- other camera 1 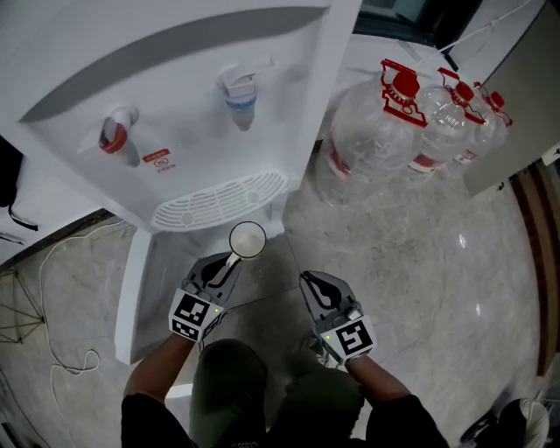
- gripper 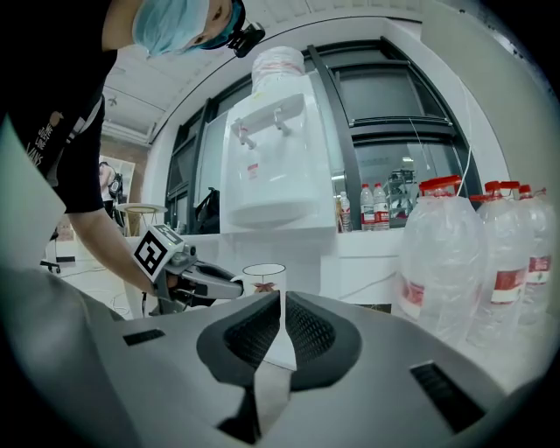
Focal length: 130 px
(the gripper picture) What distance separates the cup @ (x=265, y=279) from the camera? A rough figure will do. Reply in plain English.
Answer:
That's 20 cm.
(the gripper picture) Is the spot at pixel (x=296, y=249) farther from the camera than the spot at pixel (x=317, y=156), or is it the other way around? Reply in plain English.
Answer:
I'd go with the spot at pixel (x=296, y=249).
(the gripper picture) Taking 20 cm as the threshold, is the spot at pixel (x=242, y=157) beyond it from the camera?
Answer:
yes
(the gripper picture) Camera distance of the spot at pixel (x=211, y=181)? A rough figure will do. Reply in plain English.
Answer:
Depth: 143 cm.
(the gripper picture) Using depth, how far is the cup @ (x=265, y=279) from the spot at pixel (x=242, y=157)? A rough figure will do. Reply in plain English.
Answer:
Straight line: 35 cm.
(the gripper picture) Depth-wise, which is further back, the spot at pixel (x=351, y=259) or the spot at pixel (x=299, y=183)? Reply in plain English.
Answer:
I think the spot at pixel (x=351, y=259).
